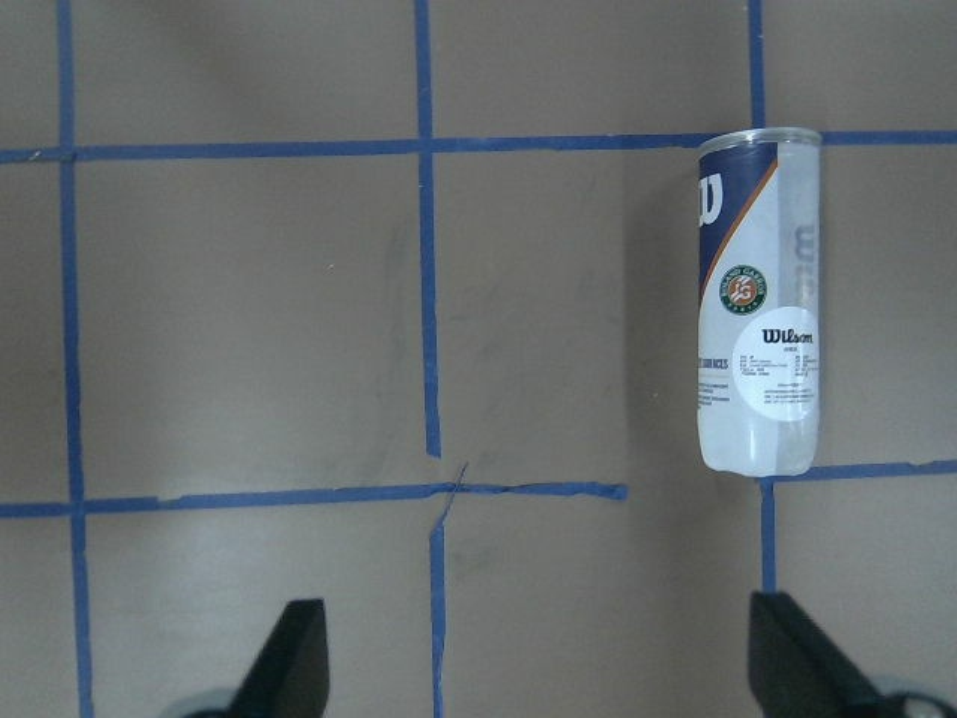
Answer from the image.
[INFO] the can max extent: 21.3 centimetres
